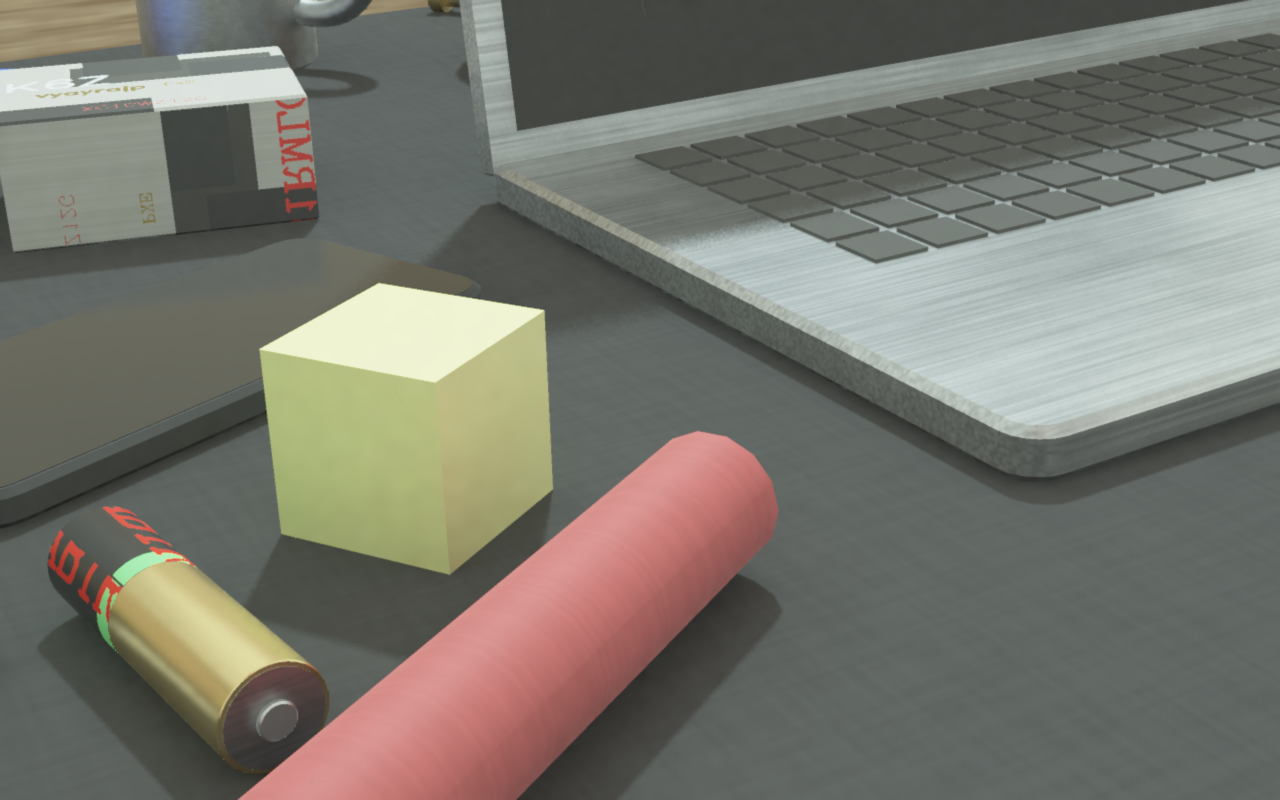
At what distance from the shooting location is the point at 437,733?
0.765 ft

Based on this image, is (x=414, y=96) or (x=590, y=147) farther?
(x=414, y=96)

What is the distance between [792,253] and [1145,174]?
114 millimetres

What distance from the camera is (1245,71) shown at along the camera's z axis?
1.931 ft

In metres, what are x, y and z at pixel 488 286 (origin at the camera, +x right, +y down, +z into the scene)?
(-0.038, -0.029, 0.456)

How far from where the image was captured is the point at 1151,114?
21.51 inches

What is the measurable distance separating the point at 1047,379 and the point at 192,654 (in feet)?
0.596

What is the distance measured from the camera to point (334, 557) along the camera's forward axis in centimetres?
32.7

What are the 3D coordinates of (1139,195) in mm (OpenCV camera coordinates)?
(130, -53, 470)

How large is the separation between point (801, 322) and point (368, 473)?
0.118 metres

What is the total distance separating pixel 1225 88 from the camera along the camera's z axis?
0.569 metres

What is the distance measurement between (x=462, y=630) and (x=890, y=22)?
1.217ft

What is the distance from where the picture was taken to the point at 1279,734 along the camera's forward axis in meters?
0.269

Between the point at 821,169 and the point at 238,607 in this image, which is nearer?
the point at 238,607

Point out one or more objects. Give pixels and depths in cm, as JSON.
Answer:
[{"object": "cube", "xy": [409, 424], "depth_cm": 31.1}]

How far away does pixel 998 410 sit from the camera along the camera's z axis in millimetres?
350

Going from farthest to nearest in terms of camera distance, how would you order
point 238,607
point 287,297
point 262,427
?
point 287,297 > point 262,427 > point 238,607

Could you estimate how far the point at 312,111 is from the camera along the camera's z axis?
0.622 meters
